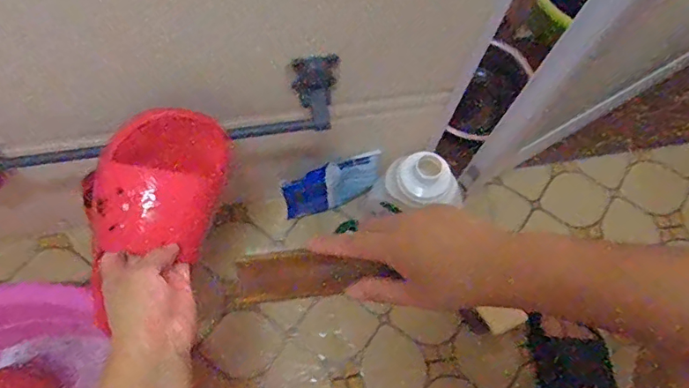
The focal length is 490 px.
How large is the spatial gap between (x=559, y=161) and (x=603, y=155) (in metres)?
0.065

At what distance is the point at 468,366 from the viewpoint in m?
0.740

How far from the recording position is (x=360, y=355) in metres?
0.749

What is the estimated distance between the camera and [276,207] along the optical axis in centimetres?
77.9

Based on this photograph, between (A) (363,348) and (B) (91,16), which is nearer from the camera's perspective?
(B) (91,16)

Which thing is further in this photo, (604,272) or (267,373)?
(604,272)

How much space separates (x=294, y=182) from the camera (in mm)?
747

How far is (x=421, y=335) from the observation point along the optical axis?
0.754 meters

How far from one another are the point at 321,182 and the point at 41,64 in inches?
15.25

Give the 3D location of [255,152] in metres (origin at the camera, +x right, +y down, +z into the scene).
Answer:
(-0.135, -0.061, 0.729)

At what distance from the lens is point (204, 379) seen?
0.692 metres

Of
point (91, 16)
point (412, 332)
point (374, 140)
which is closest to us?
point (91, 16)

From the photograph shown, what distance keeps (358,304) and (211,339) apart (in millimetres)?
227

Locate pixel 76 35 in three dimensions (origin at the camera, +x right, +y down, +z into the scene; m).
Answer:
(-0.286, -0.168, 0.510)

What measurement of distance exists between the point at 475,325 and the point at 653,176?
0.379 metres

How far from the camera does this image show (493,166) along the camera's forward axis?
32.70 inches

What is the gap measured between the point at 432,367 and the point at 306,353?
19.1 centimetres

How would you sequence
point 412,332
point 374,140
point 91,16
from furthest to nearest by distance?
point 412,332, point 374,140, point 91,16

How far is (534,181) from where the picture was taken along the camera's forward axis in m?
0.832

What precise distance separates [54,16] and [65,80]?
6.6 centimetres

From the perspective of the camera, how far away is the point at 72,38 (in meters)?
0.510

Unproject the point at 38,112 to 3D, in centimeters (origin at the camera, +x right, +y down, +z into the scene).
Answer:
(-33.1, -8.8, 51.7)

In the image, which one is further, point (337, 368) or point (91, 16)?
point (337, 368)
